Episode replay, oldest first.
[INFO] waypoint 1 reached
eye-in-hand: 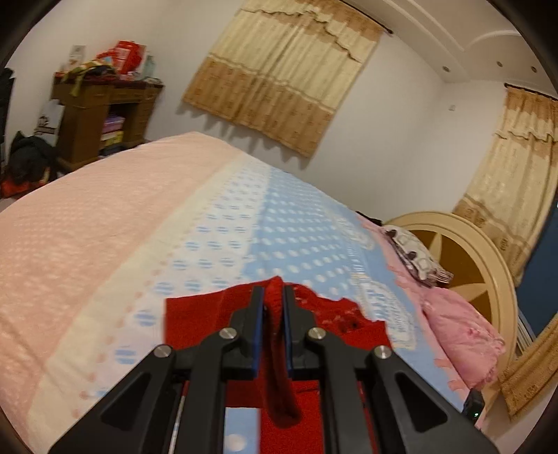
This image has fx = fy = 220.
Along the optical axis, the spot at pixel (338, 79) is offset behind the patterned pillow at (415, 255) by forty-nine centimetres.
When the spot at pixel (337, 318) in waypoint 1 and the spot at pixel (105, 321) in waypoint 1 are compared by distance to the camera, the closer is the spot at pixel (105, 321) in waypoint 1.
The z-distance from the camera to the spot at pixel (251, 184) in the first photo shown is eighty-eight centimetres.
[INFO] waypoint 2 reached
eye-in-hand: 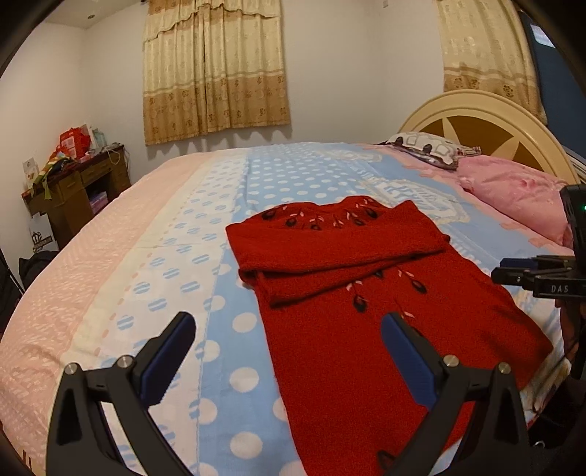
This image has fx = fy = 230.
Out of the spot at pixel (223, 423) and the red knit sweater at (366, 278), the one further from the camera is the red knit sweater at (366, 278).
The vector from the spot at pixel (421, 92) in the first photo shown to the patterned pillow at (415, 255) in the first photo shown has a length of two hundred nine centimetres.
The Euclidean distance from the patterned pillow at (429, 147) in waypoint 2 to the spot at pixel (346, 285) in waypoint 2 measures one hundred twenty centimetres.
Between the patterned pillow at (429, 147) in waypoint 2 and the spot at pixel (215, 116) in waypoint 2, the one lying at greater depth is the spot at pixel (215, 116) in waypoint 2.
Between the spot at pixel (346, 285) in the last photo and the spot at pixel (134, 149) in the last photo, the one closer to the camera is the spot at pixel (346, 285) in the last photo.
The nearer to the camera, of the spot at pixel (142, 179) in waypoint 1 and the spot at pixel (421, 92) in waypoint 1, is the spot at pixel (142, 179) in waypoint 1.
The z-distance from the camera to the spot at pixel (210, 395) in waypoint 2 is eighteen centimetres.
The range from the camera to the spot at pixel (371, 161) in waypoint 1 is two hundred thirteen centimetres.
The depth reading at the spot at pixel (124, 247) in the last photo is forty centimetres.
